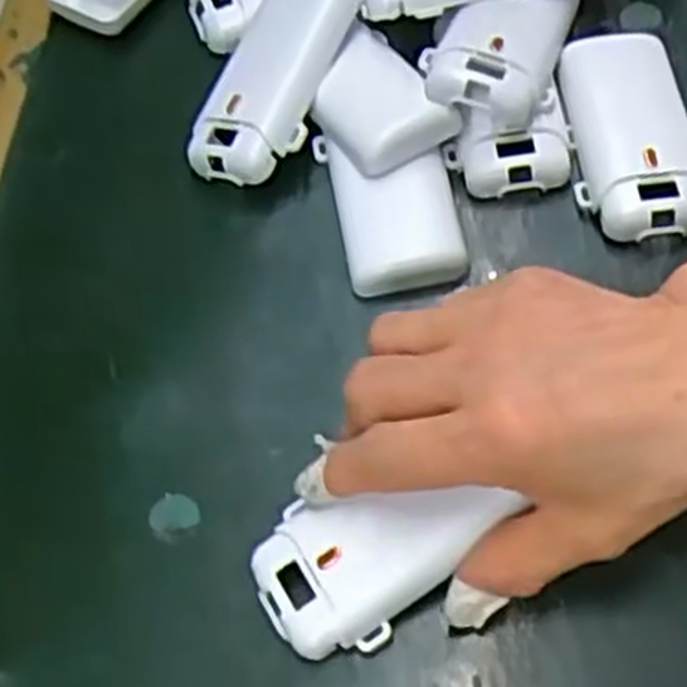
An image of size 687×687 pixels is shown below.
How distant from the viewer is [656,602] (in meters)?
0.311

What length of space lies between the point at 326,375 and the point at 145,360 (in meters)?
0.067

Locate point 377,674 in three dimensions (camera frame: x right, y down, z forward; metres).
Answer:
(0.010, 0.100, 0.312)

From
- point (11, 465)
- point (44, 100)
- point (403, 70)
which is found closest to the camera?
point (11, 465)

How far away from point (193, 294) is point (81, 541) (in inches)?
3.91

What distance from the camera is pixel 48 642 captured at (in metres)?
0.331

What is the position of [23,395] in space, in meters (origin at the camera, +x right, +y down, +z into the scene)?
(-0.113, 0.018, 0.375)

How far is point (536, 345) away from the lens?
0.913 ft

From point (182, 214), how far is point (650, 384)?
8.42 inches

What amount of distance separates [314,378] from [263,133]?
0.321ft

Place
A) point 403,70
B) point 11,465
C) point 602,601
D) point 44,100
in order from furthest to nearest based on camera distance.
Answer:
point 44,100 → point 403,70 → point 11,465 → point 602,601

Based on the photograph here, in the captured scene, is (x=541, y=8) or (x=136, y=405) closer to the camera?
(x=136, y=405)

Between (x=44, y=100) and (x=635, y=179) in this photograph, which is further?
(x=44, y=100)

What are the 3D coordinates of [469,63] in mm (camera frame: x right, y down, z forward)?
(47, -103, 377)

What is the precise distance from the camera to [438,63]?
0.384 meters

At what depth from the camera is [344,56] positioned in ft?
1.338

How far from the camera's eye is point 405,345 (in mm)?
309

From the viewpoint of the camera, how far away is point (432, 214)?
0.383 metres

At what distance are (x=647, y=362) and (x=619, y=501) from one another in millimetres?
38

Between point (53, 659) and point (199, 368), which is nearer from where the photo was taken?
point (53, 659)

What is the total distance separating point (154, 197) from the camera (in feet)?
1.378

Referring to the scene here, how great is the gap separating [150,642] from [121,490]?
54 millimetres

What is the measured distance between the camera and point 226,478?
0.352 metres
